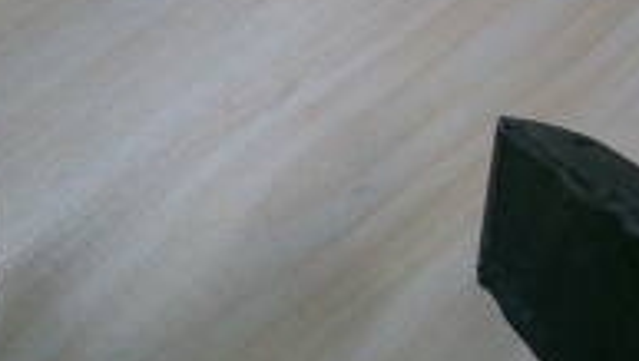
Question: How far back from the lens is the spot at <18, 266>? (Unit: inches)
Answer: 4.5 in

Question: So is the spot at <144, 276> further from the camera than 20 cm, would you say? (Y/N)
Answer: N

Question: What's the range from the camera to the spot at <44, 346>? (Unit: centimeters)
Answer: 11.2 cm

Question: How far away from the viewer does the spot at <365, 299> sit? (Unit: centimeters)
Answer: 12.8 cm

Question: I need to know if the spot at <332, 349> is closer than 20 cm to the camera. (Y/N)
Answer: Y

